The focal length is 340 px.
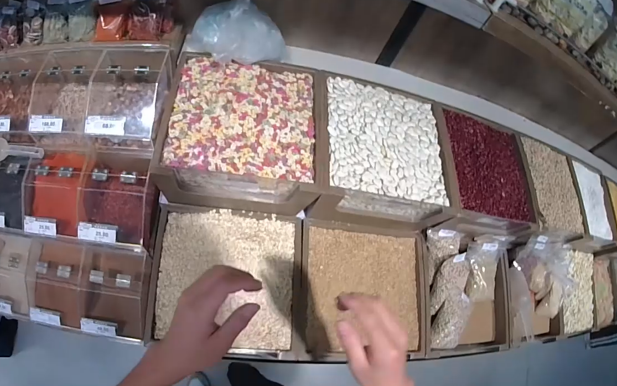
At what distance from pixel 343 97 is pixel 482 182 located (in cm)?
43.1

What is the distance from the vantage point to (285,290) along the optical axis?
76.7 cm

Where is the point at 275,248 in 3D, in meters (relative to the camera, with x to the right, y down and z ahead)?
(-0.078, 0.131, 0.795)

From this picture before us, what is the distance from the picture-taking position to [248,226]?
79.7 centimetres

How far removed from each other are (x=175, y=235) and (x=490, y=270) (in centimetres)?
93.0

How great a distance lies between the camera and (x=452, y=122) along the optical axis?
0.88 m

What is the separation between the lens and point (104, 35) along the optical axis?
0.67m

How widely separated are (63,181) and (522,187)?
1.28 meters

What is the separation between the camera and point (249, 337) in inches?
27.64

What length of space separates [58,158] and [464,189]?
1.05 meters

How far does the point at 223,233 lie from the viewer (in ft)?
2.50

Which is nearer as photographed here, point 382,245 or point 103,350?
point 382,245

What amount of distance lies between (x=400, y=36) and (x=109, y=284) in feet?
3.41

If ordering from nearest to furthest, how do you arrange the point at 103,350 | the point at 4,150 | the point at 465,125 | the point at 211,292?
the point at 211,292 < the point at 4,150 < the point at 465,125 < the point at 103,350

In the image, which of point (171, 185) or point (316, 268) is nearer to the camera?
point (171, 185)

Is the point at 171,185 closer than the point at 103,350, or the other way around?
the point at 171,185

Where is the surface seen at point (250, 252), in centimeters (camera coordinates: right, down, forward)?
(-13.2, 13.7, 76.5)

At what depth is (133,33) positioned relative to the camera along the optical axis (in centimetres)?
70.5

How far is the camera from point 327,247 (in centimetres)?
85.0

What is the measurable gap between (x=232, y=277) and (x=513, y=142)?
101.4cm

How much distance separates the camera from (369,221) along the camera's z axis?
2.790 ft

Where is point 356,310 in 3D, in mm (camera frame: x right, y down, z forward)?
(53, 123, 343)

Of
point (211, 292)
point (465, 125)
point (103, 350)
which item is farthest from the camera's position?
point (103, 350)
